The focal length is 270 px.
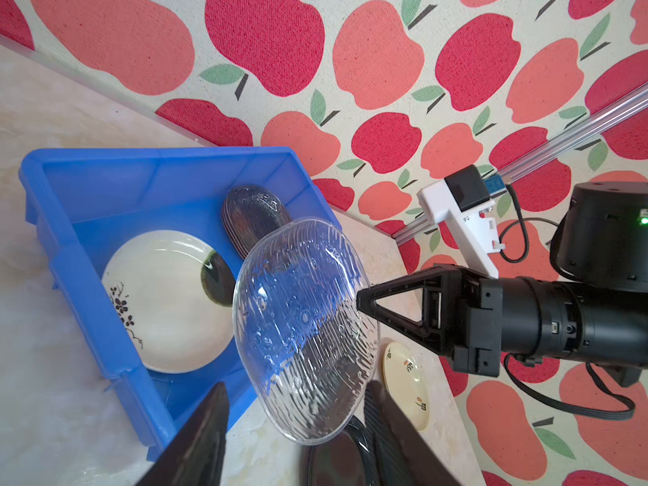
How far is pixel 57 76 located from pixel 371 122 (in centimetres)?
51.4

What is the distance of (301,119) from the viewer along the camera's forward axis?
0.53m

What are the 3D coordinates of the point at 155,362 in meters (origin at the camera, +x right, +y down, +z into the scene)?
(-0.164, 0.108, 0.249)

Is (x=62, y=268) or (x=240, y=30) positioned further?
(x=240, y=30)

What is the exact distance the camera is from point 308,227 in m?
0.24

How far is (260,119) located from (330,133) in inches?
5.93

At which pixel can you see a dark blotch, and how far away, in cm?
(218, 280), 34.0 cm

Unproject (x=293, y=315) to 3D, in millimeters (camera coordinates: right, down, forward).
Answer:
(-24, 52, 209)

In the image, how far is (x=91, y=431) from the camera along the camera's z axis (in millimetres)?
210

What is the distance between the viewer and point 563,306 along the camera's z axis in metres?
0.22

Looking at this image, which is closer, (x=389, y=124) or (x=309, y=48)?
(x=309, y=48)

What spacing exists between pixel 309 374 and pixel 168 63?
447 millimetres

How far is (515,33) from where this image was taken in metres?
0.51

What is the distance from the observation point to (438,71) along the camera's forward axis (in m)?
0.53

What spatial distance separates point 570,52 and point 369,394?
2.532 ft

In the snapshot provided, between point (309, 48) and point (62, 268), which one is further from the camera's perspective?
point (309, 48)

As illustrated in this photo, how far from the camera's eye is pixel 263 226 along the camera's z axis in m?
0.44

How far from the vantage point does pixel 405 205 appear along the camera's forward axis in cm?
86.2
